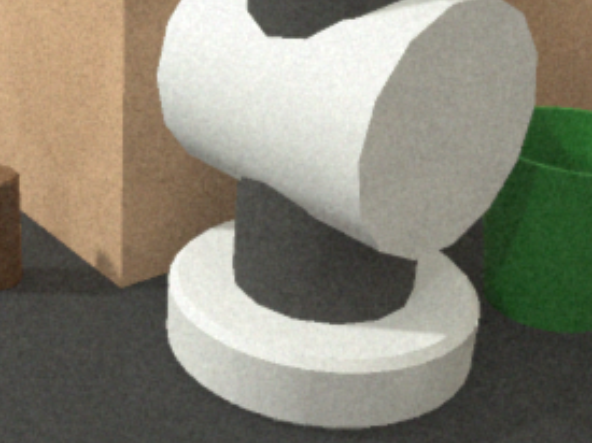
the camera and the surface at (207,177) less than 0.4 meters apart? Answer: no
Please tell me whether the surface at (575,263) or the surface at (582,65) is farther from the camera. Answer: surface at (582,65)
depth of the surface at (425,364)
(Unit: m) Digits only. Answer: 0.44
